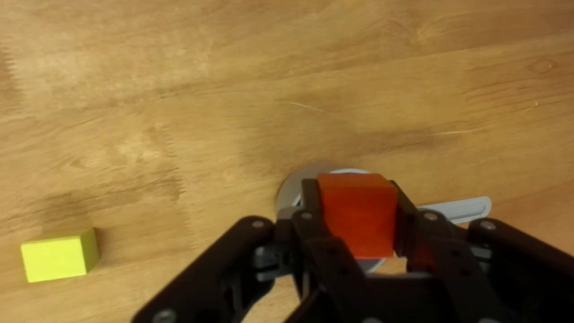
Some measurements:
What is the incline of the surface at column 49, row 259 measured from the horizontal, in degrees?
0°.
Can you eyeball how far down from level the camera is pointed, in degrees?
71°.
